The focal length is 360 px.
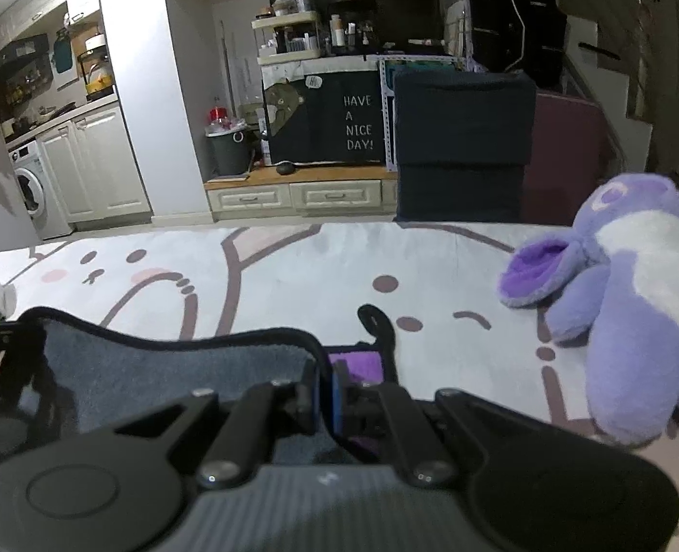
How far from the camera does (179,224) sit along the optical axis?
2.06 m

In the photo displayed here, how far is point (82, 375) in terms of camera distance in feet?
0.58

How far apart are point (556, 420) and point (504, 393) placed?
0.04 meters

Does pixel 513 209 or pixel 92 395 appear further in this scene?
pixel 513 209

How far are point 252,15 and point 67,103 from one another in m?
1.65

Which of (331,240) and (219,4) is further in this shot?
(219,4)

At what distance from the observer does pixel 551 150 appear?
1.30 meters

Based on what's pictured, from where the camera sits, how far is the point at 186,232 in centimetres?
36.7

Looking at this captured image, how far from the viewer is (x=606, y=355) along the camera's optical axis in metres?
0.15

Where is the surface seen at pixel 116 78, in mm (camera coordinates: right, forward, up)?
(-1240, 1513, 1124)

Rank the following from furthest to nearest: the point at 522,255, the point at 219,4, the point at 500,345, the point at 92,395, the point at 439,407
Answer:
the point at 219,4
the point at 522,255
the point at 500,345
the point at 92,395
the point at 439,407

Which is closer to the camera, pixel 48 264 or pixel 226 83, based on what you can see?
pixel 48 264

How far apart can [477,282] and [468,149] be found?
0.71 m

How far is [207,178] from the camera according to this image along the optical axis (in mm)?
1937

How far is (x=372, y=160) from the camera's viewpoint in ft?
5.94

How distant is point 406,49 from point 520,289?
1891mm

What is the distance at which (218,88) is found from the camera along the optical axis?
75.67 inches

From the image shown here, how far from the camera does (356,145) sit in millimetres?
1778

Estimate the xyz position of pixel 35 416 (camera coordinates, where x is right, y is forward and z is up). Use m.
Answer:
(-0.191, 0.152, -0.087)

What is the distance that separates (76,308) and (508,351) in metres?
0.36

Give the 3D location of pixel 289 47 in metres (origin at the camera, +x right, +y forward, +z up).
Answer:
(-0.240, 1.538, 1.153)

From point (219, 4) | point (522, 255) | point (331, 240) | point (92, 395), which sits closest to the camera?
point (92, 395)

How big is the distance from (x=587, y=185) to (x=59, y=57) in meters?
3.65
